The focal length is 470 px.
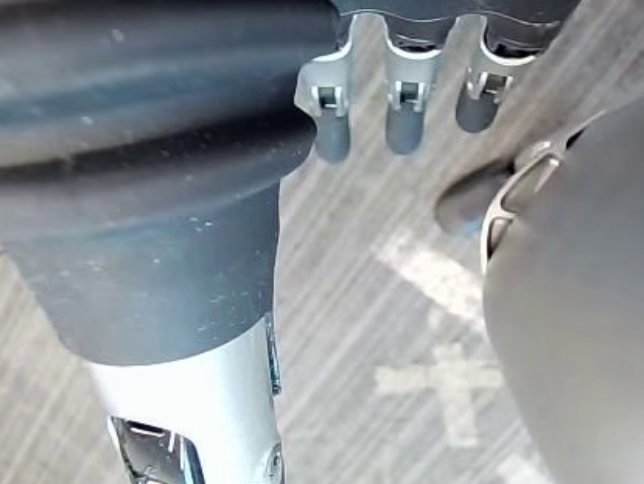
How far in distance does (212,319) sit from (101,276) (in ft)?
0.048

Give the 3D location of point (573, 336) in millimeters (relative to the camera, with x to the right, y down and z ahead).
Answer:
(62, 24, 112)

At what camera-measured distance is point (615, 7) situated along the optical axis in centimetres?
53.6

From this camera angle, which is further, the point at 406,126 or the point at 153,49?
the point at 406,126

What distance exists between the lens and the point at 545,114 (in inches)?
22.68

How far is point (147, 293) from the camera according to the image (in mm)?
57

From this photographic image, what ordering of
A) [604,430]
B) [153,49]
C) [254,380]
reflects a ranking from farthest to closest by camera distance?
[604,430], [254,380], [153,49]

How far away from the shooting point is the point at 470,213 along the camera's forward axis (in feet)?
1.948

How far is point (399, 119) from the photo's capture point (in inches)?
8.74

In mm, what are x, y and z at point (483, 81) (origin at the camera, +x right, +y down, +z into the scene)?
(51, -51, 149)

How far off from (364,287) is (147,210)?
2.078 ft

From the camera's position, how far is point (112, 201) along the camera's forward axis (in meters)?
0.046

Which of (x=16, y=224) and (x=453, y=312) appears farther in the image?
(x=453, y=312)

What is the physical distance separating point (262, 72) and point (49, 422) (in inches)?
40.23

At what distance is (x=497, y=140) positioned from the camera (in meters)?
0.594

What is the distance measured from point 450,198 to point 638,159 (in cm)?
49.5

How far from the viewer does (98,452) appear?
86.0 centimetres

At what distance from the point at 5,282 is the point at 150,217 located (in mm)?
955

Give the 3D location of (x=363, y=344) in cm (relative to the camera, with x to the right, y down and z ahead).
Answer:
(6.2, 15.2, 68.9)

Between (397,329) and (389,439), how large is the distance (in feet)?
0.596

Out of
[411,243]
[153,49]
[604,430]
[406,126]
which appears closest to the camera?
[153,49]

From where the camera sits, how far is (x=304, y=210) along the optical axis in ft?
2.218

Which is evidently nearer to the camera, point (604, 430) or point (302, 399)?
point (604, 430)
